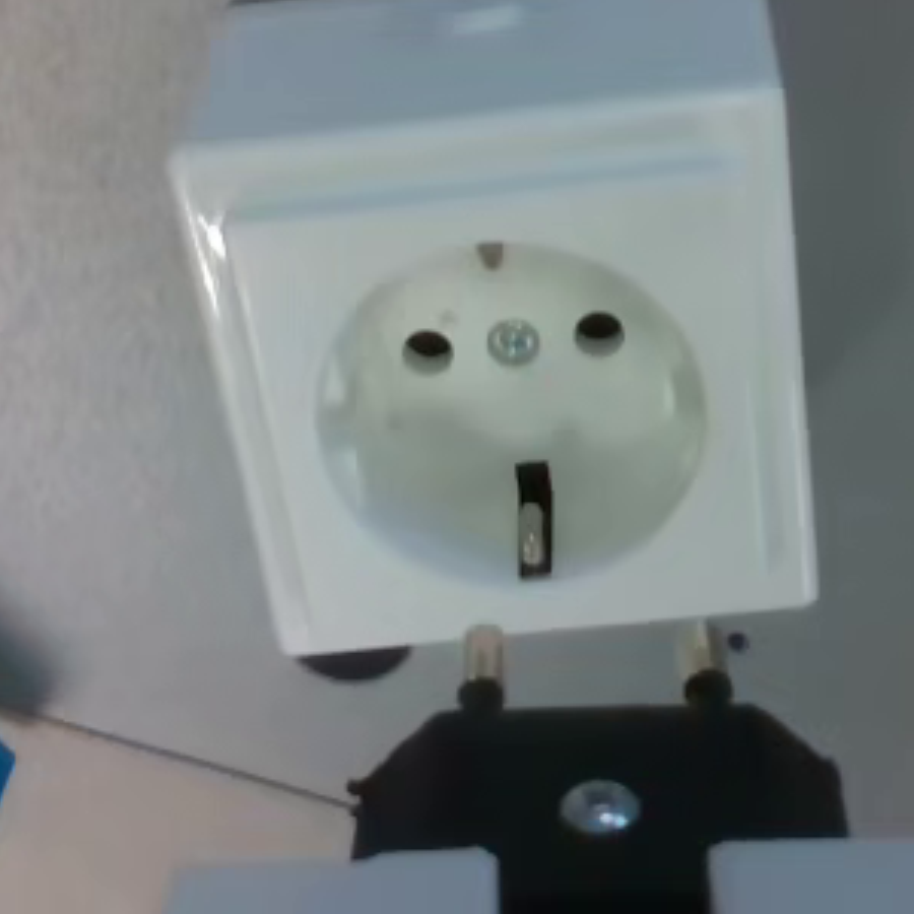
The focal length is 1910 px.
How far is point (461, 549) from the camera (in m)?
0.199
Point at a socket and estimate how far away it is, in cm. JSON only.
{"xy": [485, 205], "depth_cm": 17.7}
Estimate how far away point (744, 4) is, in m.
0.193
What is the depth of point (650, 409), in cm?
19.9
